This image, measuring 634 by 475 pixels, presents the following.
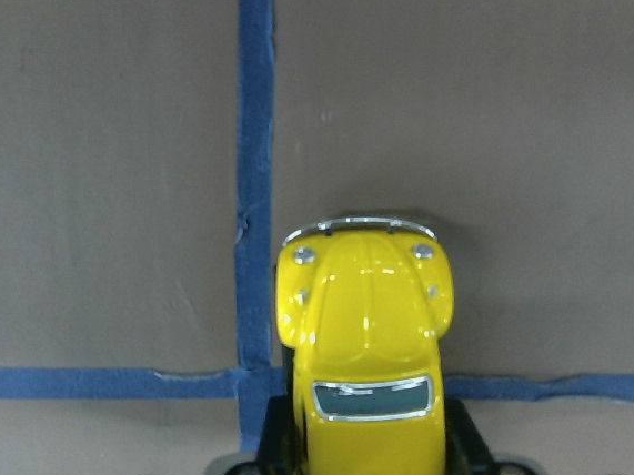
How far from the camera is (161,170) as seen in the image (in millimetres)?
148

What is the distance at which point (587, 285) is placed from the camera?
16.2 centimetres

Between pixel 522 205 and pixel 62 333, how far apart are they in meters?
0.14

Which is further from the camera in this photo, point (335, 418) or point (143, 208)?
point (143, 208)

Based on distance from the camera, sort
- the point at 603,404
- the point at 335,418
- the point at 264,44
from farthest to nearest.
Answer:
the point at 603,404
the point at 264,44
the point at 335,418

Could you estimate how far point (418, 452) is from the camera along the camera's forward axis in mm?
121

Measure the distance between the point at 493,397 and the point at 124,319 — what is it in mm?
119

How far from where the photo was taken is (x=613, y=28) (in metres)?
0.15

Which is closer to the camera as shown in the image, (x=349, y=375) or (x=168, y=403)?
(x=349, y=375)

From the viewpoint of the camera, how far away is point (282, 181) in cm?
15.0

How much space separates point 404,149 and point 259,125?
0.04 m

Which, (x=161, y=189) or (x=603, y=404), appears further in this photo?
(x=603, y=404)

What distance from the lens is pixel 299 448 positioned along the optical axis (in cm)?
12.8

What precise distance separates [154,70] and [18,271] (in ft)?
0.23

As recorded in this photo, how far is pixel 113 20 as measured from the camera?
140 mm

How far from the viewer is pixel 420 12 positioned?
14.5 cm

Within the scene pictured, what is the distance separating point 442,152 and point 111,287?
10.6 centimetres

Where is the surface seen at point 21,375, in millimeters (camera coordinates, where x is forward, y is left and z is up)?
(155, 89, -42)

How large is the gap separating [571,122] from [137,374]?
152mm

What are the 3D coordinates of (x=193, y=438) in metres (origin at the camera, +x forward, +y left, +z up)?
(0.162, 0.039, -0.063)

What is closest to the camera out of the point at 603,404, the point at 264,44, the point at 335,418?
the point at 335,418

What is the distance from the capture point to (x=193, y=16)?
0.14 meters

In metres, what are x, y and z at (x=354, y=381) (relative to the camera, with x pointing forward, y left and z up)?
(0.122, -0.009, -0.034)
